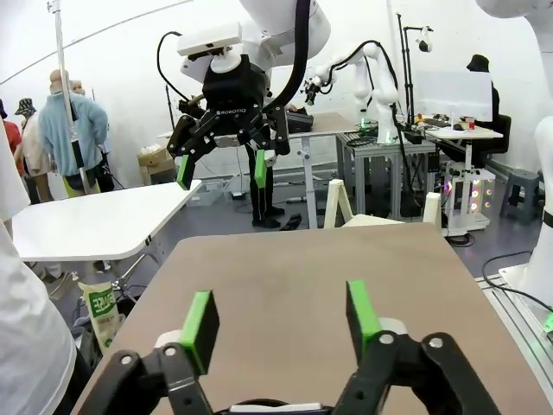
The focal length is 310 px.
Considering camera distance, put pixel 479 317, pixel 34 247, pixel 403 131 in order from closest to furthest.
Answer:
pixel 479 317
pixel 34 247
pixel 403 131

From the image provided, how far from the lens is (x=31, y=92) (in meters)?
3.680

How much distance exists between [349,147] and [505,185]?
2467 millimetres

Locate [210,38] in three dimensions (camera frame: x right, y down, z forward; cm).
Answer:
(-7.4, -19.3, 30.4)

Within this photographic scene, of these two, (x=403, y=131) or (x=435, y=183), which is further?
(x=435, y=183)

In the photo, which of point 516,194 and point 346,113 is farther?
point 346,113

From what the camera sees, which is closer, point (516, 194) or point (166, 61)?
point (516, 194)

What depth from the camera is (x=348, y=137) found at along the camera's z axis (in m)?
2.471

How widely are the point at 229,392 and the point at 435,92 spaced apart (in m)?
2.577

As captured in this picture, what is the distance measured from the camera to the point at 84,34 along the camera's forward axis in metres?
3.394

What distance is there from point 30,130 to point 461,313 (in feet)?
11.932

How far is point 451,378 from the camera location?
3.03 inches

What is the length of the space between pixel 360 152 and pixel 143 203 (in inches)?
60.40

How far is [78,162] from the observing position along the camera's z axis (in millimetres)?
1525

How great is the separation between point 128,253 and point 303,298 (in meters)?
0.474

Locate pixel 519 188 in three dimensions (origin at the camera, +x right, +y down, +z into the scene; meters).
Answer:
(2.343, -0.233, 2.383)

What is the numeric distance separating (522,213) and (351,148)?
186.1 centimetres

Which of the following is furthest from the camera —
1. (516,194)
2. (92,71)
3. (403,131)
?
(92,71)

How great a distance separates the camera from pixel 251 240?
69.9 centimetres

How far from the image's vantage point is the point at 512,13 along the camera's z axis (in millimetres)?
371

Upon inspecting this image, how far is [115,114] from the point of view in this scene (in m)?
3.869

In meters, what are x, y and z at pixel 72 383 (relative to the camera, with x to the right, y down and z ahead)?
(-0.441, 0.366, 0.497)

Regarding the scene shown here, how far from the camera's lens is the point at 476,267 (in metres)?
1.900
